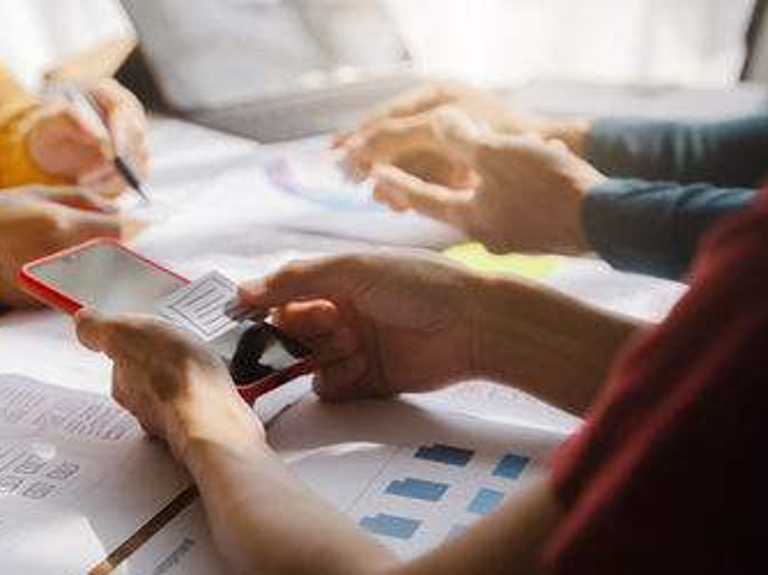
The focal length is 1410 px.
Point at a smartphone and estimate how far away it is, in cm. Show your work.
Position in the image: (143, 293)
Edge pixels: (28, 263), (309, 371)
Size in pixels = √((309 − 28)² + (371 − 263)²) = 301 px
Physical size ≈ 15.5 cm
Distance = focal length × physical size / size in pixels = 1410 × 15.5 / 301 = 72.6 cm
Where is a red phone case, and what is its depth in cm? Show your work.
Position in the image: (77, 307)
Edge pixels: (28, 263), (293, 378)
Size in pixels = √((293 − 28)² + (378 − 263)²) = 289 px
Physical size ≈ 14.7 cm
Distance = focal length × physical size / size in pixels = 1410 × 14.7 / 289 = 71.7 cm
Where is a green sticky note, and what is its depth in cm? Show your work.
Position in the image: (502, 263)
Edge pixels: (442, 251), (555, 267)
Size in pixels = √((555 − 442)² + (267 − 251)²) = 114 px
Physical size ≈ 6.7 cm
Distance = focal length × physical size / size in pixels = 1410 × 6.7 / 114 = 82.9 cm
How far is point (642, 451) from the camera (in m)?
0.44
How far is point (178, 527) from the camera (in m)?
0.60
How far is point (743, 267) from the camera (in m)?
0.44
